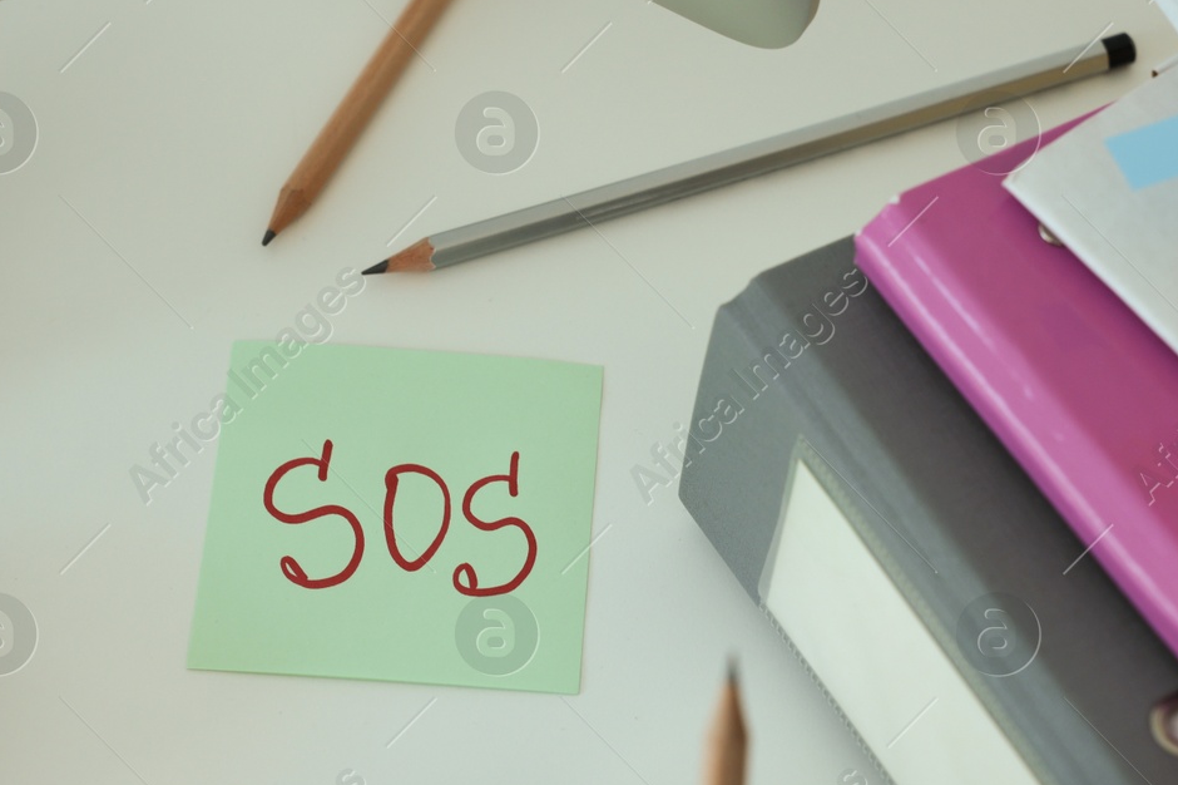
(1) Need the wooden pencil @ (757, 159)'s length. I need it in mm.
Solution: about 173 millimeters
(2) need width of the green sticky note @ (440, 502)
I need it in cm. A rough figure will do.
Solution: about 8 centimeters
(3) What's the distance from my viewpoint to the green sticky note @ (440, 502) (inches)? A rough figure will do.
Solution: about 20 inches
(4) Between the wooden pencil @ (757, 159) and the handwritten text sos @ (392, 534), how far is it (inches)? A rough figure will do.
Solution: about 5 inches
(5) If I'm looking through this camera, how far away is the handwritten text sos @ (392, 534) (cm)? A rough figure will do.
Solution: about 49 centimeters
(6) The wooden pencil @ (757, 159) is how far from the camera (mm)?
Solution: about 542 millimeters
